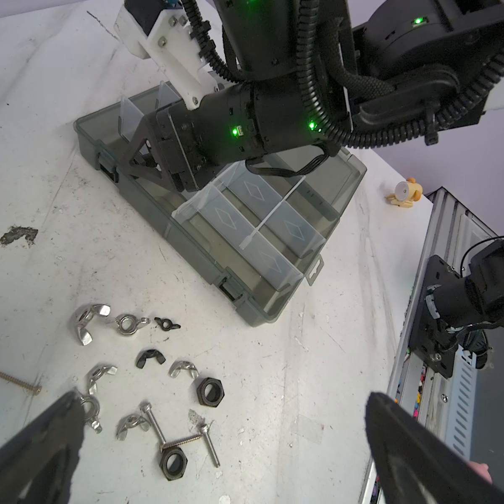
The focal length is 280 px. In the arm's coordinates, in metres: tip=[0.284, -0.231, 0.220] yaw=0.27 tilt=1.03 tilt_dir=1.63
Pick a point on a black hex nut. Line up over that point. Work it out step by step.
Black hex nut: pixel (172, 464)
Where the gripper would land: (155, 421)
Offset right in the image ≈ 0.018 m
Offset up in the image ≈ -0.031 m
Image right, in the arm's axes = (cos(yaw), sin(yaw)) = (cos(0.27), sin(0.27)) = (0.964, 0.267)
Image up, in the arm's axes = (-sin(yaw), cos(yaw)) = (-0.267, 0.964)
Move = offset right * image right + offset up * image up = 0.018 * (0.964, 0.267) + (-0.031) * (-0.267, 0.964) = (0.026, -0.025) m
Goal = tip + move = (0.284, -0.231) + (0.026, -0.025) = (0.310, -0.256) m
Distance to move = sqrt(0.026^2 + (-0.025)^2) = 0.036 m
Lined up before the move (within 0.02 m)? 0.036 >= 0.02, so no
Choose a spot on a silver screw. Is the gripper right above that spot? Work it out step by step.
Silver screw: pixel (203, 427)
Where the gripper would land: (155, 421)
Offset right in the image ≈ 0.044 m
Offset up in the image ≈ -0.005 m
Image right, in the arm's axes = (cos(yaw), sin(yaw)) = (cos(0.27), sin(0.27)) = (0.964, 0.267)
Image up, in the arm's axes = (-sin(yaw), cos(yaw)) = (-0.267, 0.964)
Move = offset right * image right + offset up * image up = 0.044 * (0.964, 0.267) + (-0.005) * (-0.267, 0.964) = (0.044, 0.007) m
Goal = tip + move = (0.284, -0.231) + (0.044, 0.007) = (0.328, -0.224) m
Distance to move = sqrt(0.044^2 + 0.007^2) = 0.045 m
Lined up (within 0.02 m)? 0.045 >= 0.02, so no
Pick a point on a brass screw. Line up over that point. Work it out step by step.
Brass screw: pixel (35, 389)
Where the gripper would land: (155, 421)
Offset right in the image ≈ -0.103 m
Offset up in the image ≈ 0.023 m
Image right, in the arm's axes = (cos(yaw), sin(yaw)) = (cos(0.27), sin(0.27)) = (0.964, 0.267)
Image up, in the arm's axes = (-sin(yaw), cos(yaw)) = (-0.267, 0.964)
Move = offset right * image right + offset up * image up = -0.103 * (0.964, 0.267) + 0.023 * (-0.267, 0.964) = (-0.105, -0.005) m
Goal = tip + move = (0.284, -0.231) + (-0.105, -0.005) = (0.179, -0.236) m
Distance to move = sqrt((-0.105)^2 + (-0.005)^2) = 0.105 m
Lined up before the move (within 0.02 m)? 0.105 >= 0.02, so no
